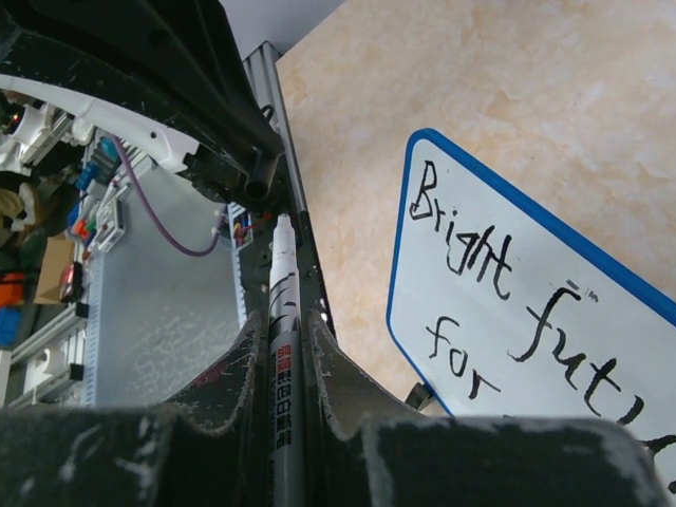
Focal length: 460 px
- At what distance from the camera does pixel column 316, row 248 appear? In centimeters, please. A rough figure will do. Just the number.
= 55
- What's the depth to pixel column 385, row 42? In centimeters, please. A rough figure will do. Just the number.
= 59
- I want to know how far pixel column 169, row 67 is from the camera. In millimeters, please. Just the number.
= 170
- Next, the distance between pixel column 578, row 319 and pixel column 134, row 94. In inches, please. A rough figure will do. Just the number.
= 8
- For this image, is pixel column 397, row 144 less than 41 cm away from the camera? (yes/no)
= no
